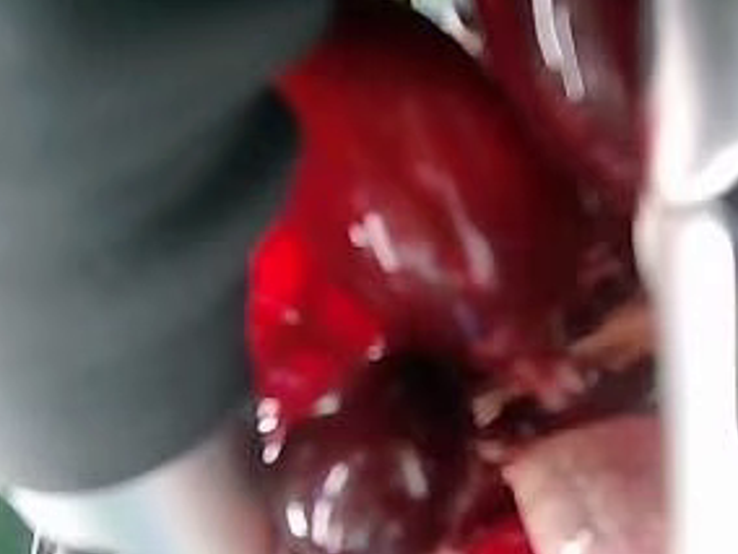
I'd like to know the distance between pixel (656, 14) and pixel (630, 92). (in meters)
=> 0.007 m
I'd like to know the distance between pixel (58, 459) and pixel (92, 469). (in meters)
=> 0.003 m
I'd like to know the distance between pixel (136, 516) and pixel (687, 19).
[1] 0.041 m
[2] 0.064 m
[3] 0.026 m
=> [2] 0.064 m
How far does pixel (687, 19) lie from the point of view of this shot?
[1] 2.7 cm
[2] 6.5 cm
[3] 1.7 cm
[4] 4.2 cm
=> [2] 6.5 cm
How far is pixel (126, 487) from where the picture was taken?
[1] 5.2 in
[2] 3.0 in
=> [2] 3.0 in
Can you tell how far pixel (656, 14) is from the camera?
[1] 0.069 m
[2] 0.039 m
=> [1] 0.069 m
